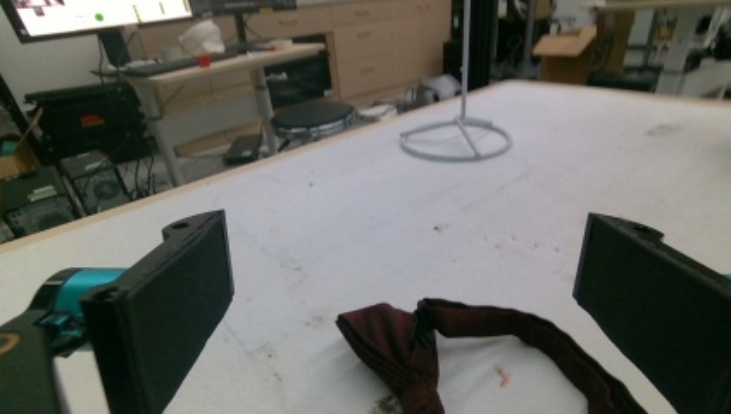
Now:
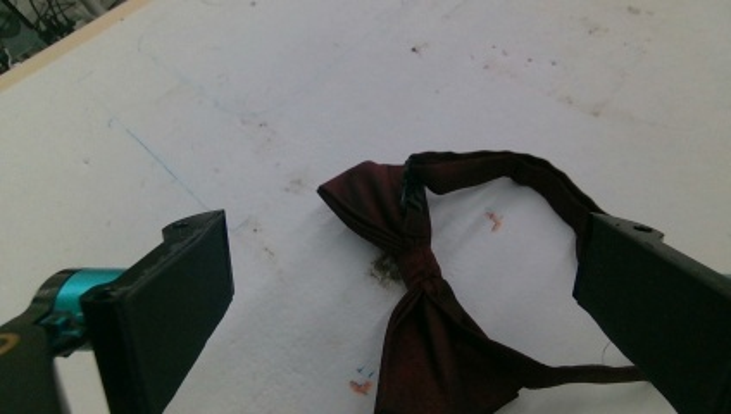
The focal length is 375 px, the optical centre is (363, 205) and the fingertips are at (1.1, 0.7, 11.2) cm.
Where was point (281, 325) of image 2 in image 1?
out of view
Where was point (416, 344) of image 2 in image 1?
out of view
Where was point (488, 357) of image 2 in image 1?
out of view
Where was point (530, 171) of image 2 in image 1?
[536, 331]
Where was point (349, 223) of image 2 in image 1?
[359, 352]
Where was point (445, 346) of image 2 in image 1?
out of view
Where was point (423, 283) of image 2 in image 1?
out of view
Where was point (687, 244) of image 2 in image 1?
out of view
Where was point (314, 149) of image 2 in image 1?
[339, 293]
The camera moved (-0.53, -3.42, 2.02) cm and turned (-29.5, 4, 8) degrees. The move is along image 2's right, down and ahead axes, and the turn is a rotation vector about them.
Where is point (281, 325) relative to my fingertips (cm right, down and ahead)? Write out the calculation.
Match in image 1: out of view, so can't triangulate
Depth by eye ≈ 17.3 cm
Right of the camera = (x - centre x) * depth / focal length = (281 - 363) * 17.3 / 375 = -3.8 cm
Down from the camera = (y - centre y) * depth / focal length = (325 - 205) * 17.3 / 375 = 5.5 cm
Offset = (right, down, depth) - fingertips = (-3.8, 5.5, 17.3) - (1.1, 0.7, 11.2) = (-4.9, 4.8, 6.1) cm
Between the fingers? no
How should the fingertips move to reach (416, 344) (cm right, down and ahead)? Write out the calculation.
Match in image 1: out of view, so can't triangulate
Depth by eye ≈ 14.9 cm
Right of the camera = (x - centre x) * depth / focal length = (416 - 363) * 14.9 / 375 = 2.1 cm
Down from the camera = (y - centre y) * depth / focal length = (344 - 205) * 14.9 / 375 = 5.5 cm
Offset = (right, down, depth) - fingertips = (2.1, 5.5, 14.9) - (1.1, 0.7, 11.2) = (1.0, 4.8, 3.7) cm
Between the fingers? no
